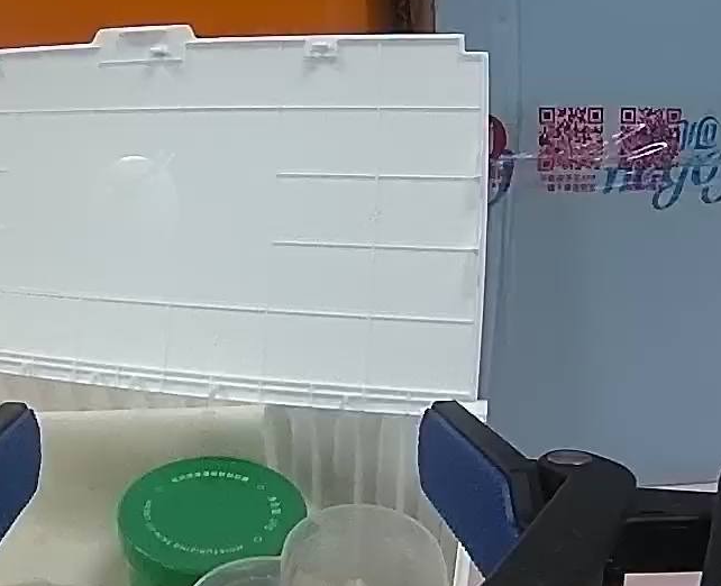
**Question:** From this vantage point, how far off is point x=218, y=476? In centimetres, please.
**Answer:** 22.5

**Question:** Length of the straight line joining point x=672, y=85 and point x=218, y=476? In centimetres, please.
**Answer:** 19.9

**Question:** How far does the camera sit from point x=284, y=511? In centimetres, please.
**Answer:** 21.3

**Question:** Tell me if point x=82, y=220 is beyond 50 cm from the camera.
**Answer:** No.

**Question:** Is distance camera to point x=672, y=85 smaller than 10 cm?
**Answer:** No.

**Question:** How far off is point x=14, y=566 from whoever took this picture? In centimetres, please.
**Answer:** 21.5

